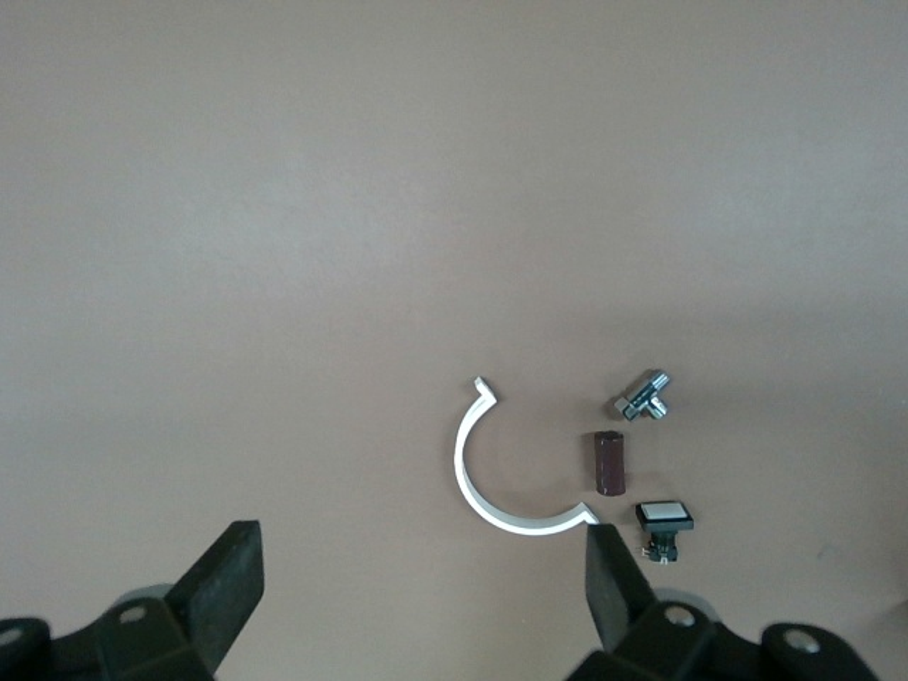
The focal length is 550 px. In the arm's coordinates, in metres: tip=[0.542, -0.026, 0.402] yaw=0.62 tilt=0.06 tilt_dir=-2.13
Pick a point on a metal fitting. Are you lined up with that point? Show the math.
Metal fitting: pixel (641, 400)
Where the gripper would land: (470, 362)
Offset right in the image ≈ 0.172 m
Offset up in the image ≈ -0.038 m
Image right, in the arm's axes = (cos(yaw), sin(yaw)) = (cos(0.62), sin(0.62)) = (0.814, 0.581)
Image up, in the arm's axes = (-sin(yaw), cos(yaw)) = (-0.581, 0.814)
Move = offset right × image right + offset up × image up = 0.172 × (0.814, 0.581) + (-0.038) × (-0.581, 0.814) = (0.162, 0.069) m
New position = tip + move = (0.542, -0.026) + (0.162, 0.069) = (0.704, 0.043) m
Distance to move = √(0.162² + 0.069²) = 0.176 m
Lined up (within 0.02 m)? 0.176 ≥ 0.02, so no
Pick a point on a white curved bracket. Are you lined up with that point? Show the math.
White curved bracket: pixel (521, 525)
Where the gripper would land: (470, 362)
Offset right in the image ≈ 0.051 m
Offset up in the image ≈ -0.173 m
Image right, in the arm's axes = (cos(yaw), sin(yaw)) = (cos(0.62), sin(0.62)) = (0.814, 0.581)
Image up, in the arm's axes = (-sin(yaw), cos(yaw)) = (-0.581, 0.814)
Move = offset right × image right + offset up × image up = 0.051 × (0.814, 0.581) + (-0.173) × (-0.581, 0.814) = (0.142, -0.111) m
New position = tip + move = (0.542, -0.026) + (0.142, -0.111) = (0.684, -0.137) m
Distance to move = √(0.142² + (-0.111)²) = 0.180 m
Lined up (within 0.02 m)? 0.180 ≥ 0.02, so no
